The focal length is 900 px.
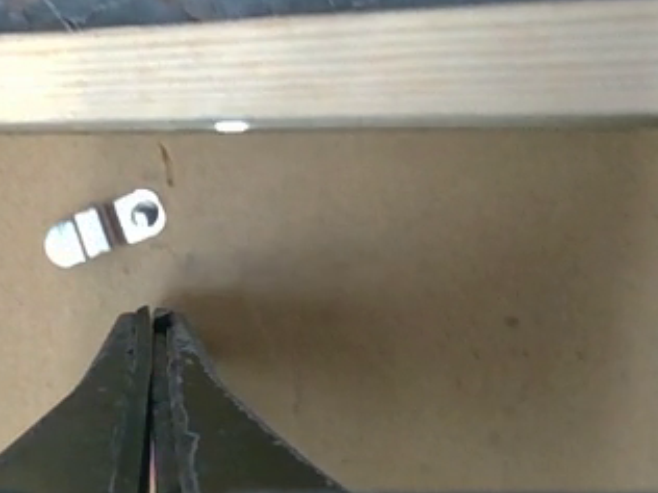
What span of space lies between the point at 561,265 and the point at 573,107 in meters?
0.02

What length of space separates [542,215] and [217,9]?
64mm

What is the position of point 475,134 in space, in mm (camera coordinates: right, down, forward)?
(21, -17, 138)

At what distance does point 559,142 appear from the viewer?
136 mm

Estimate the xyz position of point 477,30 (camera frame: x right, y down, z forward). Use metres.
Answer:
(0.019, -0.029, 0.127)

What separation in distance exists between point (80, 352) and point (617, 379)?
0.09m

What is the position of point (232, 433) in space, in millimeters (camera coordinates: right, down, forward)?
(-10, 19, 92)

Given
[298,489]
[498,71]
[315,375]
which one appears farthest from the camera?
[315,375]

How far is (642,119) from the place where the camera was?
129 mm

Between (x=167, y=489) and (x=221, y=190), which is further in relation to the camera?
(x=221, y=190)

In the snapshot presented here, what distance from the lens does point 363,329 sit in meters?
0.15

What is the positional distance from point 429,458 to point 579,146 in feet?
0.17

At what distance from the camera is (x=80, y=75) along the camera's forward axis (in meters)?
0.14

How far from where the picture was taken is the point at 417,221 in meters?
0.14

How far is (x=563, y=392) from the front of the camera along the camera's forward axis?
140 mm

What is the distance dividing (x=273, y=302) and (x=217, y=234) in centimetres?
1.5

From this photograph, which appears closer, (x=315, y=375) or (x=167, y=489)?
(x=167, y=489)

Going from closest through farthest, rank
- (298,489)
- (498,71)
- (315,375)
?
(298,489)
(498,71)
(315,375)

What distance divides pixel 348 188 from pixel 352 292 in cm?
1.6

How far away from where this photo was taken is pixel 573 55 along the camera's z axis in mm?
125

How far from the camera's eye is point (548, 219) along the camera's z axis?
138 mm

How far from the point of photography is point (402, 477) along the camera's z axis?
0.484 ft
